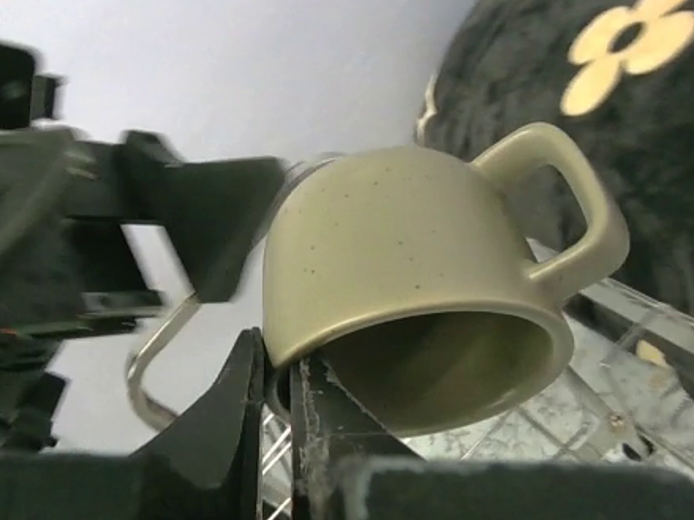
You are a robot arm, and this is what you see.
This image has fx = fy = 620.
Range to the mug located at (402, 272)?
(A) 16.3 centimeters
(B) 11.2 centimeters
(B) 11.2 centimeters
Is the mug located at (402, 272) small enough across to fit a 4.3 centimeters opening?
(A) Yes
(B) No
(B) No
